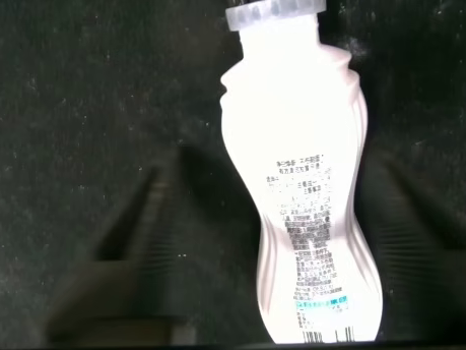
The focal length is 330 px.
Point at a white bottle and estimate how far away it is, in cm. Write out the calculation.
Pixel: (292, 100)
Edge pixels: (240, 173), (358, 163)
Size in the image = √((358 - 240)² + (173 - 163)²) = 118 px
True size ≈ 3.2 cm
Distance = focal length × true size / size in the image = 330 × 3.2 / 118 = 8.9 cm
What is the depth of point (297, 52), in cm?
8.4
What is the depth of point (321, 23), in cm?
10.6
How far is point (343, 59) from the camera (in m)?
0.085
